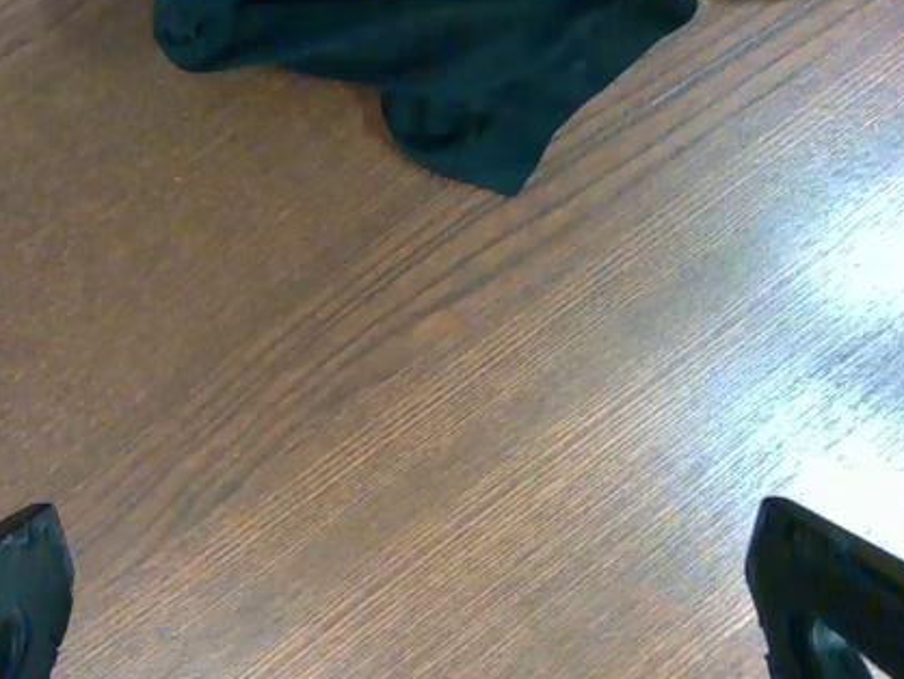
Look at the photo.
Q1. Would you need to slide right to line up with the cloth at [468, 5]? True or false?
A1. true

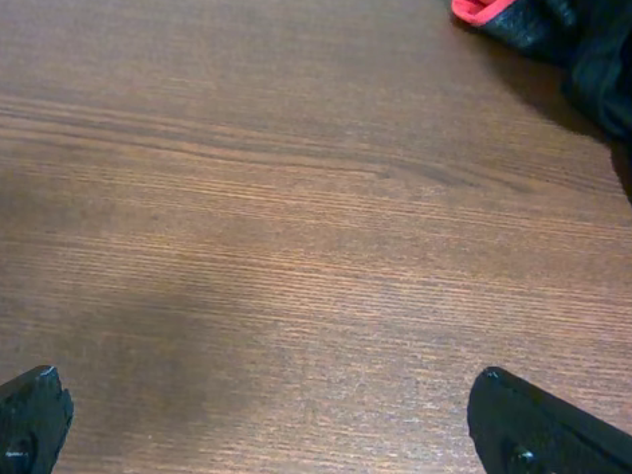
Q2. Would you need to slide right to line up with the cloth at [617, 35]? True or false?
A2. true

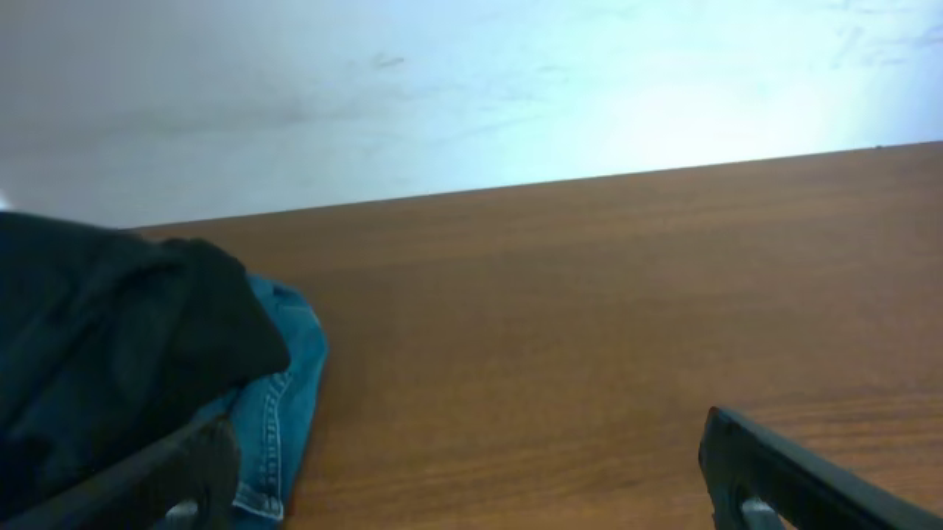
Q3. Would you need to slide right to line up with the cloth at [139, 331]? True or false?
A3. false

